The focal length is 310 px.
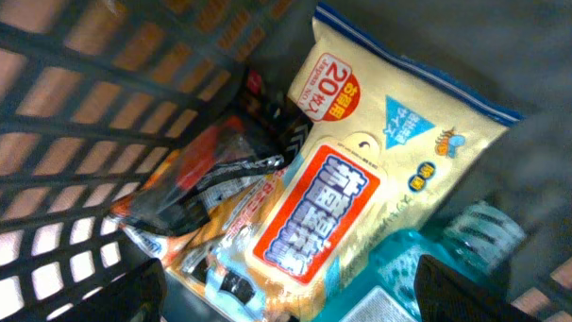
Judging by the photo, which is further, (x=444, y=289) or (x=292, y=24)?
(x=292, y=24)

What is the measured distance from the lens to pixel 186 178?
18.7 centimetres

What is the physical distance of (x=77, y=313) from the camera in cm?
6.2

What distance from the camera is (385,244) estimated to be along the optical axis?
189mm

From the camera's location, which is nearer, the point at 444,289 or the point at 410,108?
the point at 444,289

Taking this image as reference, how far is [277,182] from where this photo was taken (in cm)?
19.8

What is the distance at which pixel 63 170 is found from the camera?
170 millimetres

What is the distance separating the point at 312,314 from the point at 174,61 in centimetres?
17.7

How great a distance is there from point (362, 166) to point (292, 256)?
0.238ft

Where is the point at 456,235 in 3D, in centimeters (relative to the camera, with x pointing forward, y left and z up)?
(18.9, -10.7, -4.7)

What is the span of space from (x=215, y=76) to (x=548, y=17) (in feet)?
0.69

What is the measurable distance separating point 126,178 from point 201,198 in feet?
0.21

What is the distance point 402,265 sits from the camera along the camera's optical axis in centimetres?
17.9

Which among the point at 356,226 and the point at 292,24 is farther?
the point at 292,24

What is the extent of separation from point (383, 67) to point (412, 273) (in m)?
0.12

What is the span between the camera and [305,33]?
0.22 metres

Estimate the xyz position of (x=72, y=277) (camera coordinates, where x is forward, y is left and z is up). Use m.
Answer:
(0.204, 0.142, -0.077)

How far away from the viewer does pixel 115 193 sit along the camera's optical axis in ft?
0.72

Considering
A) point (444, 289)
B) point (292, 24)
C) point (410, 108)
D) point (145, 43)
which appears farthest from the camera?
point (292, 24)

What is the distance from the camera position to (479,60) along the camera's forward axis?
195mm

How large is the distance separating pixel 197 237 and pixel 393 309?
131 mm

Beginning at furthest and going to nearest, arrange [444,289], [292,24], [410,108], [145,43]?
[292,24]
[410,108]
[145,43]
[444,289]

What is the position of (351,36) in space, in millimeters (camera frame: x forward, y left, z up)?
(186, -40, 76)
